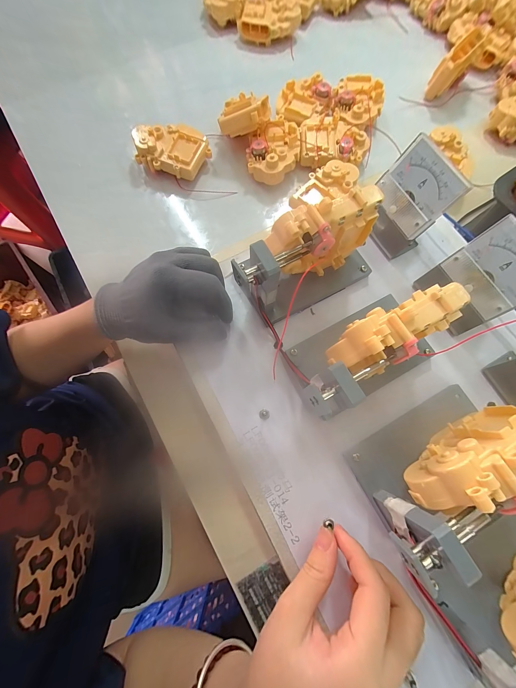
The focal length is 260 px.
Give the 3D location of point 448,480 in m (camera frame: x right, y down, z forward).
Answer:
(0.112, 0.080, 0.155)

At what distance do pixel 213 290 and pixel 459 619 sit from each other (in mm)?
299

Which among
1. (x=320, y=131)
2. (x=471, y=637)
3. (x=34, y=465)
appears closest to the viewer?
(x=471, y=637)

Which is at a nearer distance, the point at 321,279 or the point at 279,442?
the point at 279,442

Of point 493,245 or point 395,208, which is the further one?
point 395,208

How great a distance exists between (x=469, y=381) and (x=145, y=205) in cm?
43.3

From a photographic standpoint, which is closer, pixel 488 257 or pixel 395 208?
pixel 488 257

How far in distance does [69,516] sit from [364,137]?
562 millimetres

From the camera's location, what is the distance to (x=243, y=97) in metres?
0.356

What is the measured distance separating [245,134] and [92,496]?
0.487 meters

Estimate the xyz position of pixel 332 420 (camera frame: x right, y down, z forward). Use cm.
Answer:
(6.5, 6.7, 23.1)

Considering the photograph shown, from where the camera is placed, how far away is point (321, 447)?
22.5 cm

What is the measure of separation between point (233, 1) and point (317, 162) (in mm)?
334

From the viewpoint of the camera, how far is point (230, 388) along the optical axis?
23.8cm

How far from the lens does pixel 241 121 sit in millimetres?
340

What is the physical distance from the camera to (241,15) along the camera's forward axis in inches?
17.41

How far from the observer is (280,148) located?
1.197ft

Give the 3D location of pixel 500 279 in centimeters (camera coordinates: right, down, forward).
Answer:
(19.5, -5.2, 21.3)

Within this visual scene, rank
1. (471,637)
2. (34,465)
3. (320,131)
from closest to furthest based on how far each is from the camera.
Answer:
1. (471,637)
2. (34,465)
3. (320,131)

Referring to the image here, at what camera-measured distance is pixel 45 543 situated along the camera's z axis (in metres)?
0.220

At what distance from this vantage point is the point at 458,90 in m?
0.438

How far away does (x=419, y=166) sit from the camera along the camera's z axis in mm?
228

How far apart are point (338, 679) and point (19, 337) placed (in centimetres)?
40.0
